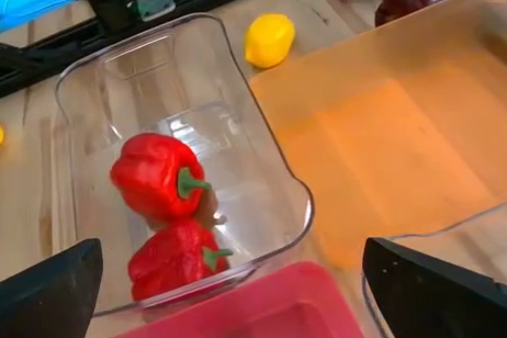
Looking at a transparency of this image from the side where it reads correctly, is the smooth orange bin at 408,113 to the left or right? right
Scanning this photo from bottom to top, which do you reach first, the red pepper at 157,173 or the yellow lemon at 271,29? the red pepper
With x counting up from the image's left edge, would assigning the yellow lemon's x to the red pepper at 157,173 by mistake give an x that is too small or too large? too large
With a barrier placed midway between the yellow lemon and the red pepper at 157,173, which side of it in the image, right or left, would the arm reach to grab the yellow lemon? right
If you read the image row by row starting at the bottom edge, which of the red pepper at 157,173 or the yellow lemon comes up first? the red pepper
